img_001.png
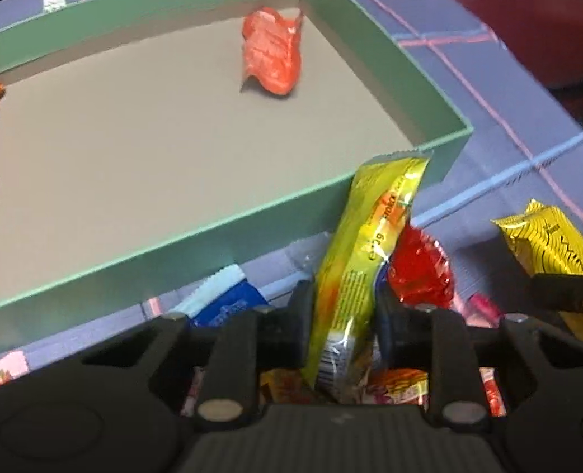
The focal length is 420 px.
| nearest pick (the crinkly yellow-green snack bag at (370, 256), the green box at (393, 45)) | The crinkly yellow-green snack bag. |
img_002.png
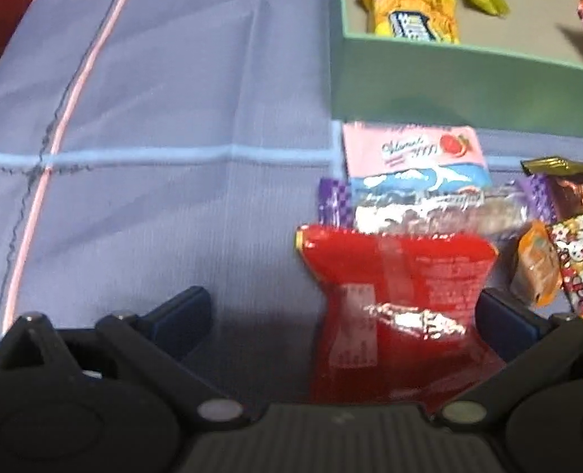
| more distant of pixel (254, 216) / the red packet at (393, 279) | Pixel (254, 216). |
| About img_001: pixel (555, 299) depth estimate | 17 cm. |
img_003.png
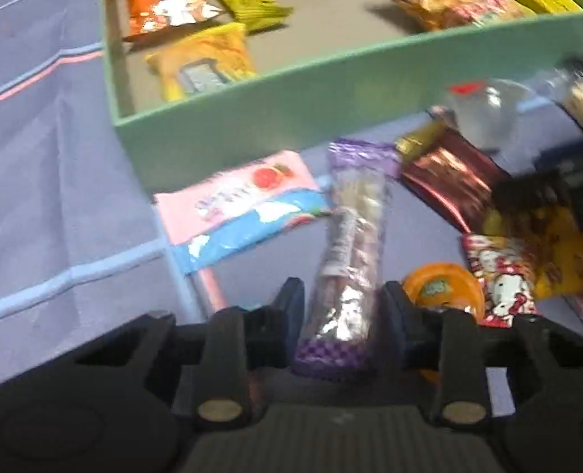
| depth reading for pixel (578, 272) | 14 cm. |
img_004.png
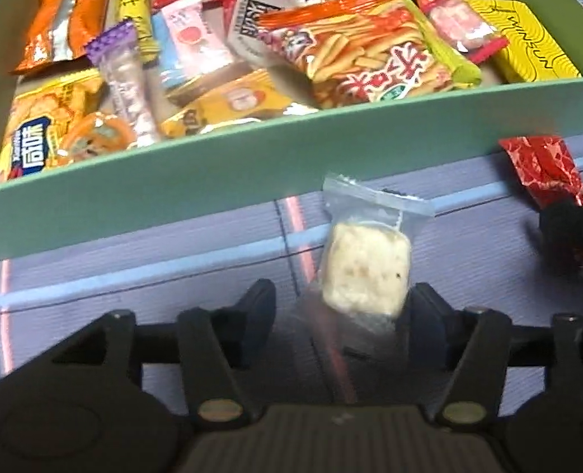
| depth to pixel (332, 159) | 17 cm. |
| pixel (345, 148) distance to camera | 17 cm. |
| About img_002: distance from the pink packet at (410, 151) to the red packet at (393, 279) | 7 cm. |
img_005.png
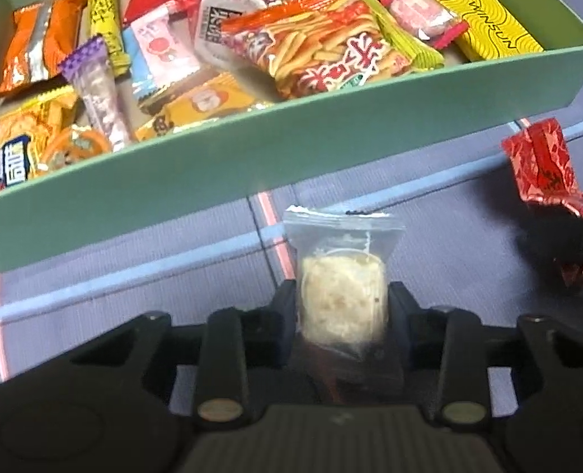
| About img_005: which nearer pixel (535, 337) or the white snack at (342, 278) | Pixel (535, 337). |
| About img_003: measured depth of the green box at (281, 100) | 17 cm. |
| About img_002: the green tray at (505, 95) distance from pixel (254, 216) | 13 cm. |
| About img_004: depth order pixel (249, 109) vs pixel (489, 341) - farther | Pixel (249, 109). |
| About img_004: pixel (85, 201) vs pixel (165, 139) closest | Pixel (85, 201). |
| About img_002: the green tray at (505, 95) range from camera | 18 cm. |
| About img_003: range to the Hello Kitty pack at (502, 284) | 16 cm. |
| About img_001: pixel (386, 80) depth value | 30 cm. |
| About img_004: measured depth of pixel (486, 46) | 21 cm. |
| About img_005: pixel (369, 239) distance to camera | 16 cm. |
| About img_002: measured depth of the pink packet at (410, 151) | 18 cm. |
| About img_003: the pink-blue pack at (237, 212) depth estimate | 18 cm. |
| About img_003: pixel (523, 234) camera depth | 17 cm. |
